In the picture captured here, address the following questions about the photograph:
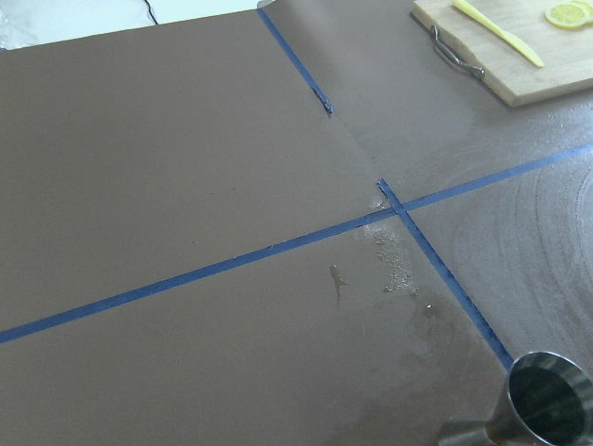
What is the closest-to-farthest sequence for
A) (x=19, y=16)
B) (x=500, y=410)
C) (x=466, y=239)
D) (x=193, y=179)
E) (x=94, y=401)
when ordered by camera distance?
(x=500, y=410) < (x=94, y=401) < (x=466, y=239) < (x=193, y=179) < (x=19, y=16)

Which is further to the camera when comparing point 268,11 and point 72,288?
point 268,11

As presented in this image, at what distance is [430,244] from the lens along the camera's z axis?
16.00 inches

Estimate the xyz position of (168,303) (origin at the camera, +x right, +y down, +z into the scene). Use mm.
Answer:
(-104, 66, 358)

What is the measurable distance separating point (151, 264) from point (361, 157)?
0.792ft

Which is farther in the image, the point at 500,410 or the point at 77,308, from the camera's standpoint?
the point at 77,308

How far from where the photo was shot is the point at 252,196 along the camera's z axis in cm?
43.1

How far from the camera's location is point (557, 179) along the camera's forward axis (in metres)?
0.47

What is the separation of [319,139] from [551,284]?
0.877 feet

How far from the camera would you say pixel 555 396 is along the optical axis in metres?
0.23

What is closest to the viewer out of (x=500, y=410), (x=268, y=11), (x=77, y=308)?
(x=500, y=410)

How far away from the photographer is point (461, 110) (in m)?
0.53

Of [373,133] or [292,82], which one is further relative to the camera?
[292,82]

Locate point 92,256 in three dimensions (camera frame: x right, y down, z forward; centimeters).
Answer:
(-17.7, 2.9, 38.1)

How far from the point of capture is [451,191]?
0.45 m

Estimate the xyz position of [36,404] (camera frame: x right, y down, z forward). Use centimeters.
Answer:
(-18.4, 12.8, 30.7)

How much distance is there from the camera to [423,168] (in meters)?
0.47

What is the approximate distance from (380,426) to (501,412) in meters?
0.10

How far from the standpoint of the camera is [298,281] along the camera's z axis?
1.234 ft

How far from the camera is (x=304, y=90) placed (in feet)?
1.76

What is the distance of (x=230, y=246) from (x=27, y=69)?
368 millimetres

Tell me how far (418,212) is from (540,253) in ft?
0.38

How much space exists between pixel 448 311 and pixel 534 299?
0.261 ft
